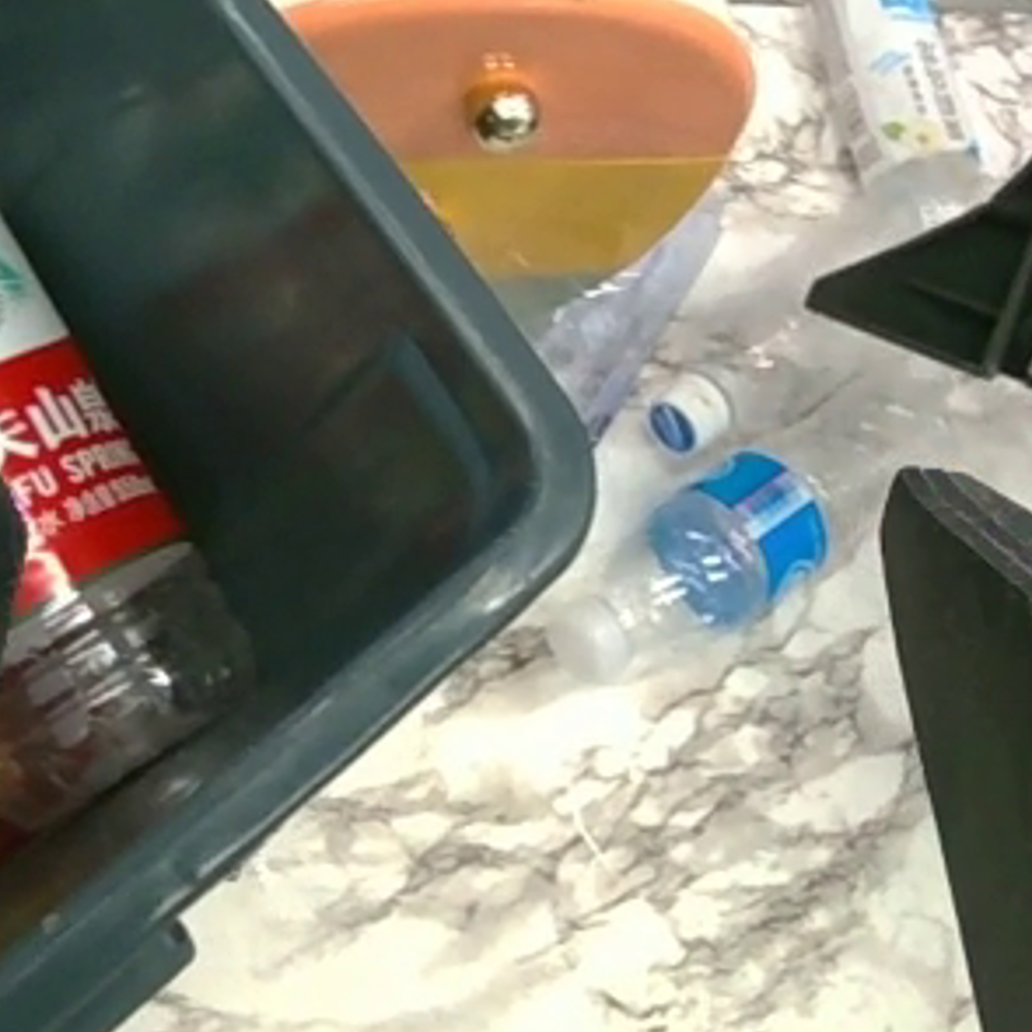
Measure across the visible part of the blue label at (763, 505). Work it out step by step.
Real size ≈ 5.5 cm
Endpoints: (733, 460), (810, 573)
Size in pixels = sqrt((810 - 733)^2 + (573 - 460)^2) = 137 px
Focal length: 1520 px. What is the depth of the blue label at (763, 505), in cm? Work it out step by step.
Depth = focal length * real size / size in pixels = 1520 * 5.5 / 137 = 61.0 cm
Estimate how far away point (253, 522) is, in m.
0.32
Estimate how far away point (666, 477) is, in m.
0.68
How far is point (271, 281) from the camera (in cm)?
28.5
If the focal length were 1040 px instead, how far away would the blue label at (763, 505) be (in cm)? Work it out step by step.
Depth = focal length * real size / size in pixels = 1040 * 5.5 / 137 = 41.8 cm
